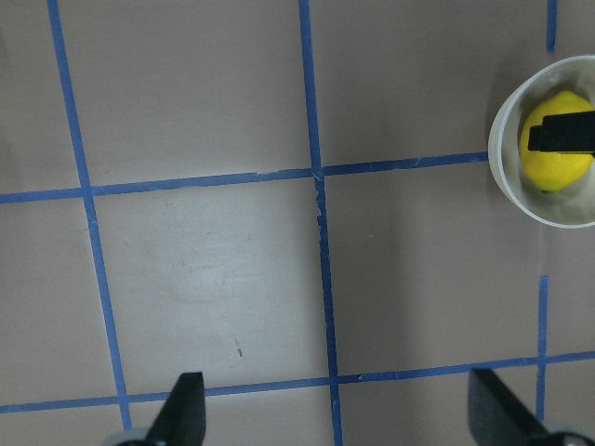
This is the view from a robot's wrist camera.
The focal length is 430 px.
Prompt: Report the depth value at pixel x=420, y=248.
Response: 46.7 centimeters

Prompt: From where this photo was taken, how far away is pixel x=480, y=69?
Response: 43.3 centimeters

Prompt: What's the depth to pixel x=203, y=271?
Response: 46.4 centimeters

